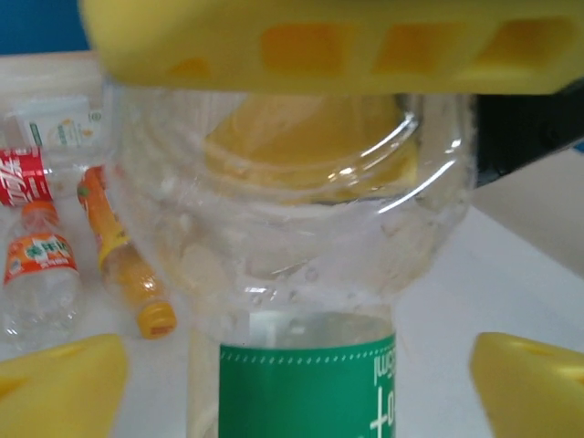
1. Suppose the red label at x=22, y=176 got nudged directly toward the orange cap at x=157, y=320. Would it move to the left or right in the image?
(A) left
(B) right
B
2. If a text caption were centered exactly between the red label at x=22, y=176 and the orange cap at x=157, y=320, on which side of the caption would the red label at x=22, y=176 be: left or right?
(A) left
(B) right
A
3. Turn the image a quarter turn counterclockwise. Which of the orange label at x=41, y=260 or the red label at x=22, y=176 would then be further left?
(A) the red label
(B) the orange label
A
